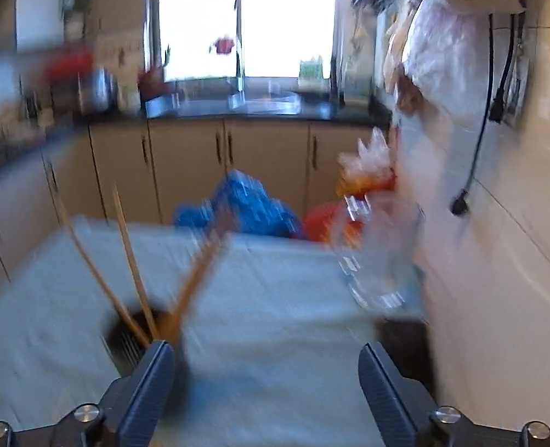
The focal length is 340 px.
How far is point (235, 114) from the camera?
4.616 ft

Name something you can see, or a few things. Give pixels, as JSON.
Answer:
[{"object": "glass mug", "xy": [381, 256]}]

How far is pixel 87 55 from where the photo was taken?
1.68 meters

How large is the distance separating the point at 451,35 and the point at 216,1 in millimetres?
1716

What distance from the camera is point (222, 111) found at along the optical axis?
144.4cm

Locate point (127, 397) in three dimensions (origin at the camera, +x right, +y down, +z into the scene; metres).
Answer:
(-0.041, 0.047, 0.077)

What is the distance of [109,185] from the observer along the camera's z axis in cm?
163.5

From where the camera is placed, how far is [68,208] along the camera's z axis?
55.26 inches

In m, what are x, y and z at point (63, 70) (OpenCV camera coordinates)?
(-1.234, -0.948, 1.568)

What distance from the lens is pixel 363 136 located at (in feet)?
4.54

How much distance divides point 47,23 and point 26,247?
1.18m

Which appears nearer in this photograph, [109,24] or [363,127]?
[363,127]

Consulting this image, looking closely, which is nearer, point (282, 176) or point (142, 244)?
point (142, 244)

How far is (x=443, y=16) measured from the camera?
1.585 ft

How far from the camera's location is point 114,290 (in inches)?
19.18

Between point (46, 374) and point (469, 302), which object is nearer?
point (46, 374)

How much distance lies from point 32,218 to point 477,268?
60.02 inches

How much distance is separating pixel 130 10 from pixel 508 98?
2.09 m
